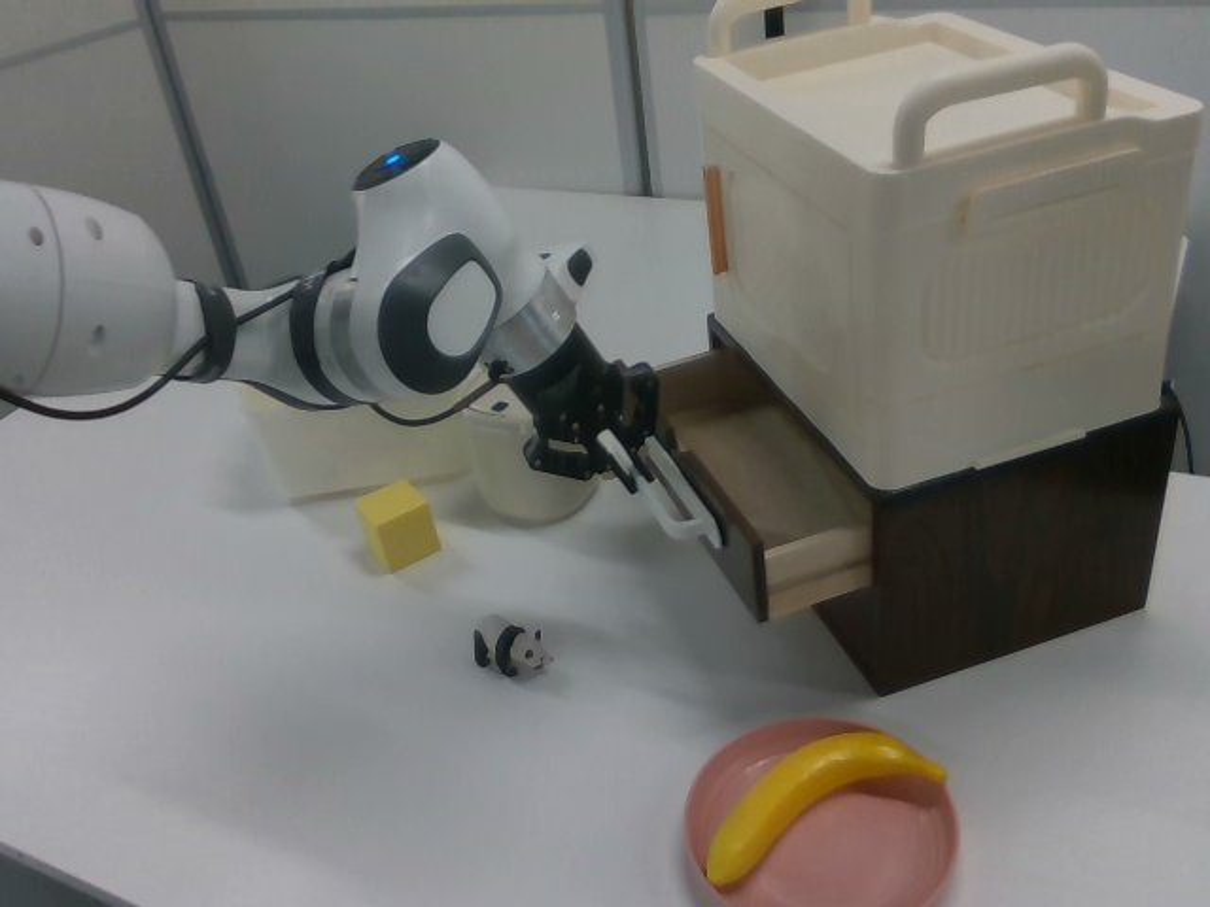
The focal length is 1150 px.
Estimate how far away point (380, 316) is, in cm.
73.5
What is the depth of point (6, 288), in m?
0.530
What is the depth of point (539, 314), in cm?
84.2
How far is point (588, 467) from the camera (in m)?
0.965
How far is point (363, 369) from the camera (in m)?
0.756
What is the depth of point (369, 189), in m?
0.767
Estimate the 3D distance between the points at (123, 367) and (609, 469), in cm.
45.9
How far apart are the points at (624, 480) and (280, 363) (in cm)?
31.8
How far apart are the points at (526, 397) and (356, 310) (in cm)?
18.7
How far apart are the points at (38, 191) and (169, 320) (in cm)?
8.7
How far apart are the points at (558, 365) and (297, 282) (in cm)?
20.0
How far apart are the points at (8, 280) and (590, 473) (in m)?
0.519
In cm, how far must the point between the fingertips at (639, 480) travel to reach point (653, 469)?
1.9
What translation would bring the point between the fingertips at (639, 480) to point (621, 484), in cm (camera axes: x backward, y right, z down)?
1.3, -1.7, 0.3
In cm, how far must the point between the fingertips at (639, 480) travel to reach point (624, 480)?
2.4
